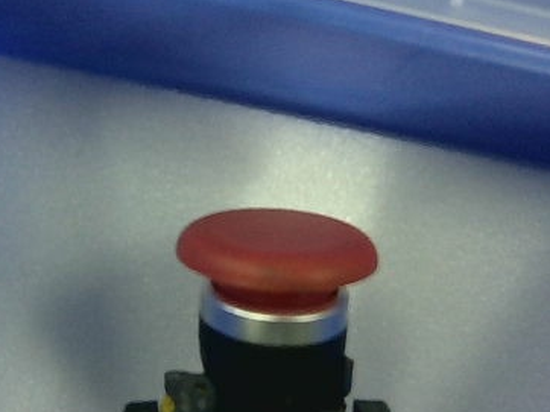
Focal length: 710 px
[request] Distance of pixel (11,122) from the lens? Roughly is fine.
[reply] About 16 cm.
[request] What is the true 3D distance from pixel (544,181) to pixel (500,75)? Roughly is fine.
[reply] About 5 cm.
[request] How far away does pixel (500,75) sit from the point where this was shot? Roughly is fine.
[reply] About 14 cm.
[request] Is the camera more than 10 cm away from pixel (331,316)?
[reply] Yes.
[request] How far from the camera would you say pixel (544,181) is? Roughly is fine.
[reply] About 18 cm.
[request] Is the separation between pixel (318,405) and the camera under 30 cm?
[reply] Yes.
